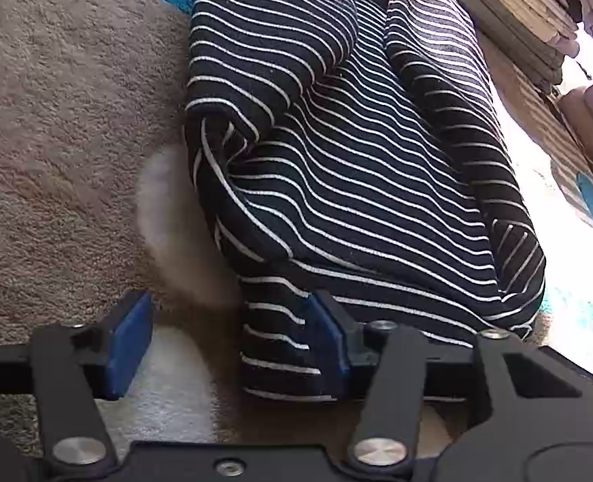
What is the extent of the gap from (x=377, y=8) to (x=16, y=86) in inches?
11.88

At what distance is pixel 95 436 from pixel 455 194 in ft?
0.907

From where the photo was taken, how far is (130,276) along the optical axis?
16.3cm

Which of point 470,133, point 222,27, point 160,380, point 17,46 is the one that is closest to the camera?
point 160,380

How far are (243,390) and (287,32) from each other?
163mm

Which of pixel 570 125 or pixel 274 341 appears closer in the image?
pixel 274 341

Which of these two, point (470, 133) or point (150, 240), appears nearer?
point (150, 240)

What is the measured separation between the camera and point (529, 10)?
54.4 centimetres

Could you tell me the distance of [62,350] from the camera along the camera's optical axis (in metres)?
0.087

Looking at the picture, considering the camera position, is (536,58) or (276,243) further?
(536,58)

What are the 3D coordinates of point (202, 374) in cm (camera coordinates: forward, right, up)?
(16.3, -3.0, -4.5)

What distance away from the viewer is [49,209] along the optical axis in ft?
0.508

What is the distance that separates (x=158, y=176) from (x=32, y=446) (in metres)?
0.110

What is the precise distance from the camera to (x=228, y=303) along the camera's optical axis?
0.182m

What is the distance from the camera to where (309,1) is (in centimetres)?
25.6

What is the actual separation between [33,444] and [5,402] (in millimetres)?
14

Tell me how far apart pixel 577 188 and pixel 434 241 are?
332 millimetres

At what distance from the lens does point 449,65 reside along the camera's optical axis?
35.8 cm

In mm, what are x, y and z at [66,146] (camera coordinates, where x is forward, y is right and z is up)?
(169, -83, 34)

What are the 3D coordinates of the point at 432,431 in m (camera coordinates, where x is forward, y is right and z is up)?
(0.209, 0.062, -0.085)

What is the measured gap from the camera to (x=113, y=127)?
186mm

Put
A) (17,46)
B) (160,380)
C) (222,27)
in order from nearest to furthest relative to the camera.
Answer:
(160,380)
(17,46)
(222,27)

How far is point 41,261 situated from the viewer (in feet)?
0.479
